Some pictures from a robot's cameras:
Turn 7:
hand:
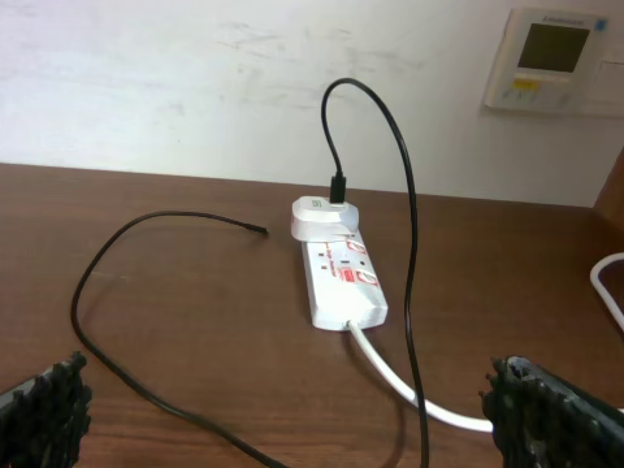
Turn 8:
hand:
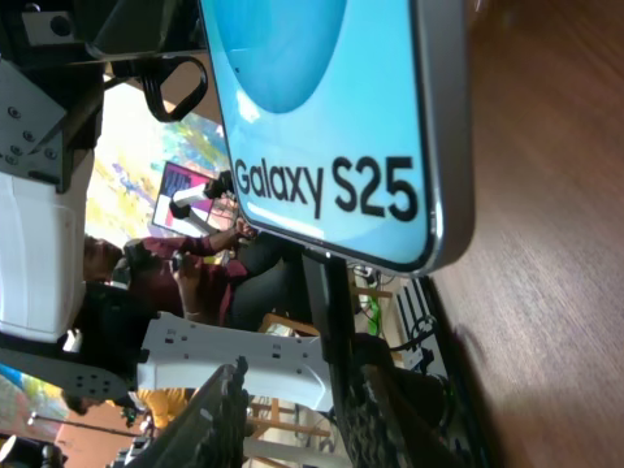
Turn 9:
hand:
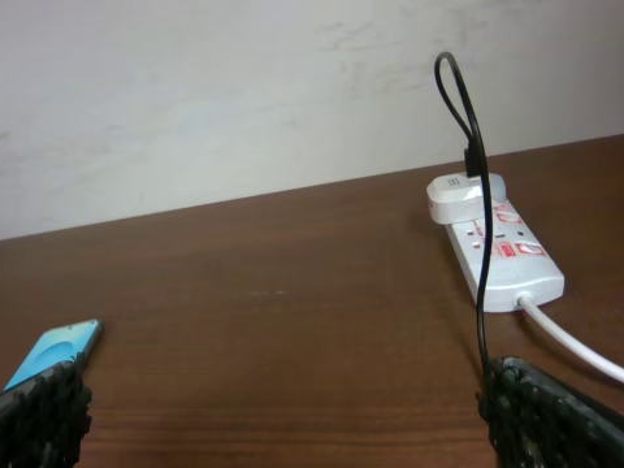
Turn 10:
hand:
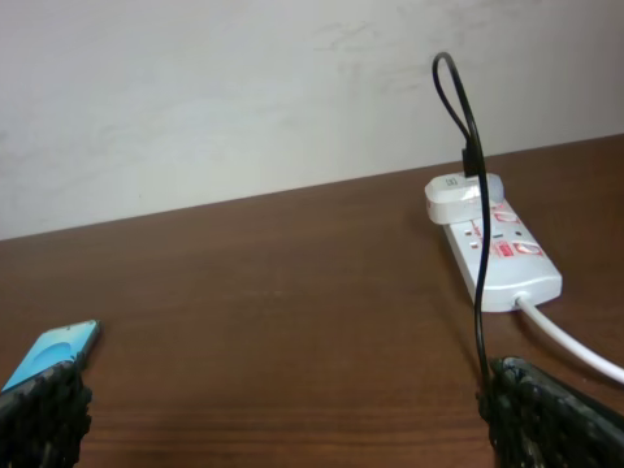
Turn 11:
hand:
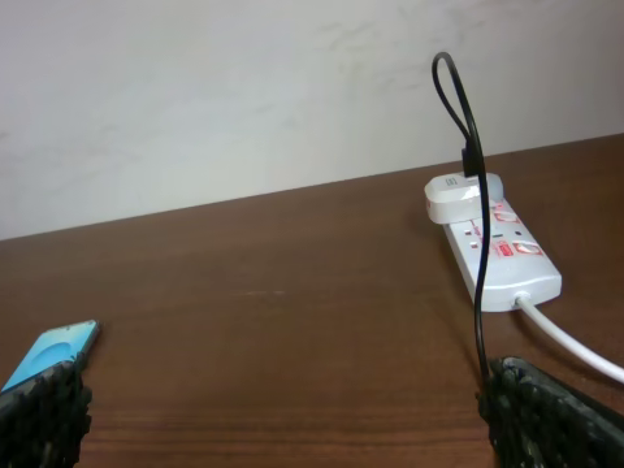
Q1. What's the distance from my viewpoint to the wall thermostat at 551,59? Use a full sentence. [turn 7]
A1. The scene depth at the wall thermostat at 551,59 is 568 mm.

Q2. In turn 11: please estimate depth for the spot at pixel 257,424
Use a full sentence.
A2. In camera coordinates, the spot at pixel 257,424 has a depth of 291 mm.

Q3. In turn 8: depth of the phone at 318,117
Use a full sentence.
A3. From the look of it, the phone at 318,117 is 67 mm from the camera.

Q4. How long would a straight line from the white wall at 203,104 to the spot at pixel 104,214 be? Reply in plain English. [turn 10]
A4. Straight-line distance, the white wall at 203,104 to the spot at pixel 104,214: 261 mm.

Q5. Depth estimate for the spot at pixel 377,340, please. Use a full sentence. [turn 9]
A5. The depth of the spot at pixel 377,340 is 339 mm.

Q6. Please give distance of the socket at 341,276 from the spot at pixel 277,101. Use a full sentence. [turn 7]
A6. A string stretched from the socket at 341,276 to the spot at pixel 277,101 would measure 293 mm.

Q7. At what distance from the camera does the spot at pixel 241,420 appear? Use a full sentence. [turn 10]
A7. The z-distance from the camera to the spot at pixel 241,420 is 296 mm.

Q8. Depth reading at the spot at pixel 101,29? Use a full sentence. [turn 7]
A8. The spot at pixel 101,29 is at a depth of 500 mm.

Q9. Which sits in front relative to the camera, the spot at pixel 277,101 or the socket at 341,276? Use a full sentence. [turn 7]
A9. Comparing how far the spot at pixel 277,101 and the socket at 341,276 are from the camera, the nearer is the socket at 341,276.

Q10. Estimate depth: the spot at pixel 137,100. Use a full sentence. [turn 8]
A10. The z-distance from the camera to the spot at pixel 137,100 is 2369 mm.

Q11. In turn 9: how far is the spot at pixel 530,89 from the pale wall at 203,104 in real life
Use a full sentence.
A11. The spot at pixel 530,89 lies at a distance from the pale wall at 203,104 of about 432 mm.

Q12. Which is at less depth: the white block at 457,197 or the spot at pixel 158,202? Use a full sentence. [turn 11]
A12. Of the spot at pixel 158,202 and the white block at 457,197, the one nearer the lens is the white block at 457,197.

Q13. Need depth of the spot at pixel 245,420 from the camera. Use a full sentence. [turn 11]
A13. Seen from the camera, the spot at pixel 245,420 lies at a depth of 296 mm.

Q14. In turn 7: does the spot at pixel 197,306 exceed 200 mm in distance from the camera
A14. Yep

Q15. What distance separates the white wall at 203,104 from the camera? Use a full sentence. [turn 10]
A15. The camera's distance to the white wall at 203,104 comes out to 580 mm.

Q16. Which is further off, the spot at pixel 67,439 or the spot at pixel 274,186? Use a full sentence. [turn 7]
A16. Of the spot at pixel 67,439 and the spot at pixel 274,186, the more distant from the viewpoint is the spot at pixel 274,186.

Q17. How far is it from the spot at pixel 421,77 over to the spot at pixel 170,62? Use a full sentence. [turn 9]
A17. Measured in 3D, the distance from the spot at pixel 421,77 to the spot at pixel 170,62 is 332 mm.

